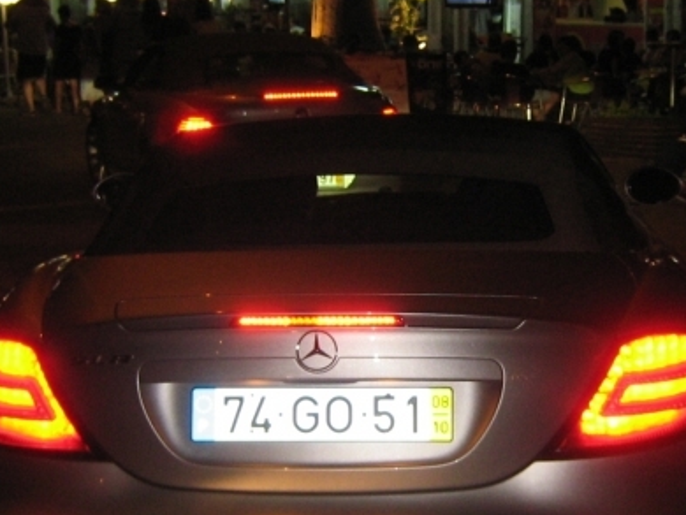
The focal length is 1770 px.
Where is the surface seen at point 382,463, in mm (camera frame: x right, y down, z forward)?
(88, 455, 3906)

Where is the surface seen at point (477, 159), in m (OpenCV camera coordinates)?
(0.40, -0.29, 5.23)

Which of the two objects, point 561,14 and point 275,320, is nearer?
point 275,320

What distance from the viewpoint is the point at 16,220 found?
14.8 metres

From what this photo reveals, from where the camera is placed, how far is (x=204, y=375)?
13.0 feet

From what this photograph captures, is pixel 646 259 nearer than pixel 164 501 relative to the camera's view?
No

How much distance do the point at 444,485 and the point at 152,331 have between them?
29.4 inches

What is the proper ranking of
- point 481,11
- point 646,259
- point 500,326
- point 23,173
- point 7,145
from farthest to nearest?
point 481,11 → point 7,145 → point 23,173 → point 646,259 → point 500,326

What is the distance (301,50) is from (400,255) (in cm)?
1179

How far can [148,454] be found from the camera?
3980 millimetres

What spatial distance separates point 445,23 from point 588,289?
25.5m

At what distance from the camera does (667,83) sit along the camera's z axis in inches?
912

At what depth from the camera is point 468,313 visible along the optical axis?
395cm

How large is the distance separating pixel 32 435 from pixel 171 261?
0.63m

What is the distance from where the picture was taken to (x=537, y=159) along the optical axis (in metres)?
5.18

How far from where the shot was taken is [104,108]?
16773 millimetres

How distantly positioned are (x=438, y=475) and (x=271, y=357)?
0.45 meters

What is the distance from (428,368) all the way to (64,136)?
21.3 meters

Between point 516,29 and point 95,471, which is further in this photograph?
point 516,29

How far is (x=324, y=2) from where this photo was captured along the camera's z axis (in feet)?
80.0

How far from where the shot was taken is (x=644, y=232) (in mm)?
5275

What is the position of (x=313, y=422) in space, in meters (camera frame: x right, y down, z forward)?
(-0.06, 0.37, 3.93)

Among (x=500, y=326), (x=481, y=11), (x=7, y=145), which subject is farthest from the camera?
(x=481, y=11)
